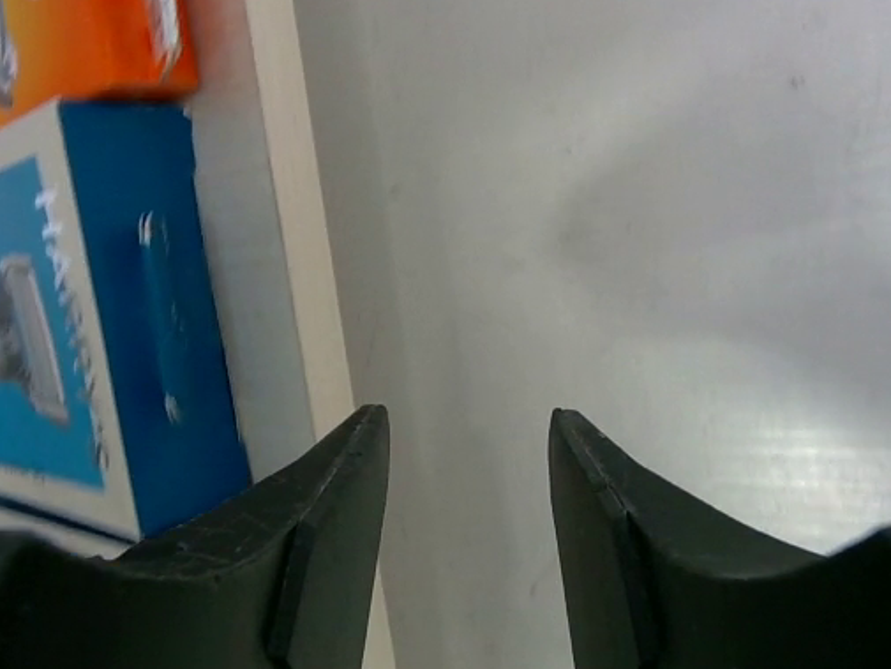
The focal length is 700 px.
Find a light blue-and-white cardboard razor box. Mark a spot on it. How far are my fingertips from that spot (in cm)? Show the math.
Where the fingertips would meet: at (455, 411), depth: about 14.9 cm
Light blue-and-white cardboard razor box: at (71, 387), depth: about 18.7 cm
Forward = object depth - fingertip depth = 18.7 - 14.9 = 3.8 cm
Right of the fingertips: about -10.5 cm
Down from the fingertips: about -0.1 cm
Straight-line distance = sqrt(forward^2 + right^2 + down^2) = sqrt(3.8^2 + (-10.5)^2 + (-0.1)^2) = 11.2 cm
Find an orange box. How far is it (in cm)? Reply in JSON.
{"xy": [43, 0], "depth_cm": 17.9}
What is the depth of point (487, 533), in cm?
24.1
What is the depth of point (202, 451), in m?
0.182
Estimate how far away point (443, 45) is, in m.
0.214
